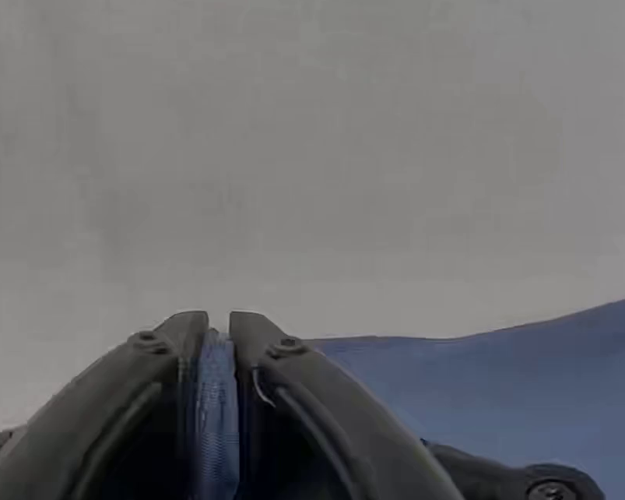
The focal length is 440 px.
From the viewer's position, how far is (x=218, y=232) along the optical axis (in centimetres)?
14.4

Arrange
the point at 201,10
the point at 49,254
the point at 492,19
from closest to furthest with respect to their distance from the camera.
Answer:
the point at 49,254, the point at 201,10, the point at 492,19

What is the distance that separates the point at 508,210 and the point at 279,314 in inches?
3.97

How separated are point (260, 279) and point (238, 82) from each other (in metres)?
0.085

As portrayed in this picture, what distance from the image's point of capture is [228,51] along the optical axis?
0.177 metres

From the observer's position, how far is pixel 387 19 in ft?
0.678

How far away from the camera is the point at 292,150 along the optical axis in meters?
0.163

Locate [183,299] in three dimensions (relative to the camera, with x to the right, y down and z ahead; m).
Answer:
(-0.039, 0.016, 0.134)

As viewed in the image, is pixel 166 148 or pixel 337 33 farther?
pixel 337 33

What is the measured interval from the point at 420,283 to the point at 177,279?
0.081 metres

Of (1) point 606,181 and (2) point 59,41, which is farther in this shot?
(1) point 606,181

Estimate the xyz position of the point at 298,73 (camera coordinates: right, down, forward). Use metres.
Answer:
(-0.005, -0.075, 0.179)

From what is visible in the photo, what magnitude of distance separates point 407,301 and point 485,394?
42 millimetres

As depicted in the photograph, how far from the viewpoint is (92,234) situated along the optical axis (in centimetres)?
13.4

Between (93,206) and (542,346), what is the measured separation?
165 mm

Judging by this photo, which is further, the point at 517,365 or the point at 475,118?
the point at 475,118

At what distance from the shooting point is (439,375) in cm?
13.9

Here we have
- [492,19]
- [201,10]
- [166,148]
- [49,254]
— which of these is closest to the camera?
[49,254]

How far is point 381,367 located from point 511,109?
13.9cm

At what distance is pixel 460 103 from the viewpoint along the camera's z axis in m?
0.191

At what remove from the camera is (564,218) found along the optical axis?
0.578 ft

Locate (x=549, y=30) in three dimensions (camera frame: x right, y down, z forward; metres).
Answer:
(0.159, -0.127, 0.238)

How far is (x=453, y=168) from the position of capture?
0.174 m
